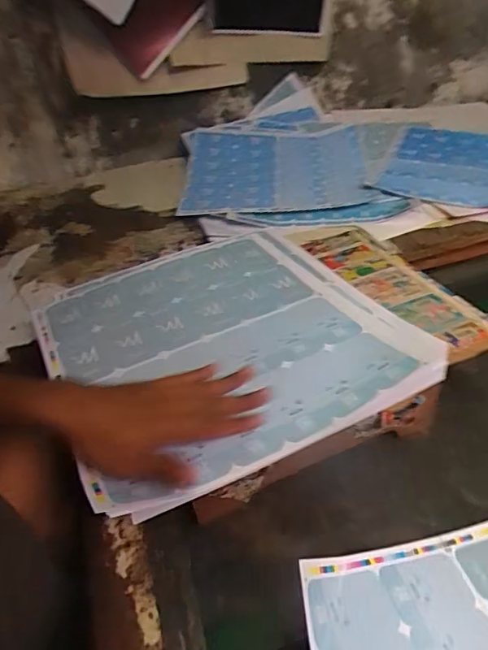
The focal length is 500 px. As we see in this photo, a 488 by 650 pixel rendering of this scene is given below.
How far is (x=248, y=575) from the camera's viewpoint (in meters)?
0.541

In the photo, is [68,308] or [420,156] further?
[420,156]

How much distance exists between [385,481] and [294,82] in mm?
1026

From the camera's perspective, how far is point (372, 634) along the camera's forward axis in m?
0.435

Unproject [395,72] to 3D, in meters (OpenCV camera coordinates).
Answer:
(0.407, -0.678, 1.342)

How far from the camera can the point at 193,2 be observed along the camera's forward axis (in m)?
1.070

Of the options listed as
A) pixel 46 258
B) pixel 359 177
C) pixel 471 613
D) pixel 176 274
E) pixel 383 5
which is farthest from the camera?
pixel 383 5

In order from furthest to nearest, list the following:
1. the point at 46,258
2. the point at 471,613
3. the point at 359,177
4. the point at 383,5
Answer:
the point at 383,5 → the point at 359,177 → the point at 46,258 → the point at 471,613

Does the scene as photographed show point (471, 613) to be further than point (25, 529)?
No

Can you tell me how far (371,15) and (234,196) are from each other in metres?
0.589

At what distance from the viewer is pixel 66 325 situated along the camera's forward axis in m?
0.666

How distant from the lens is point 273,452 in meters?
0.460

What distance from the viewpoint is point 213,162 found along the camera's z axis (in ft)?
3.803

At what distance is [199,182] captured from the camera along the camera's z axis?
1.121 meters

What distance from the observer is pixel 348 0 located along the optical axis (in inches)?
48.15

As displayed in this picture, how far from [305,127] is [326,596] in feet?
3.629

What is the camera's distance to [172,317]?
0.655 m

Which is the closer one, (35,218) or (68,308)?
(68,308)

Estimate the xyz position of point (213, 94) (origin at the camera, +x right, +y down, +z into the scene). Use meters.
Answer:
(-0.076, -0.572, 1.238)

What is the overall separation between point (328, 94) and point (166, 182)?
1.574ft

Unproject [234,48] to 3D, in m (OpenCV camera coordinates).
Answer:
(-0.022, -0.657, 1.185)

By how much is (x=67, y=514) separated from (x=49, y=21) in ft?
3.399

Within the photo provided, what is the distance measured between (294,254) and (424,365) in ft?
1.018
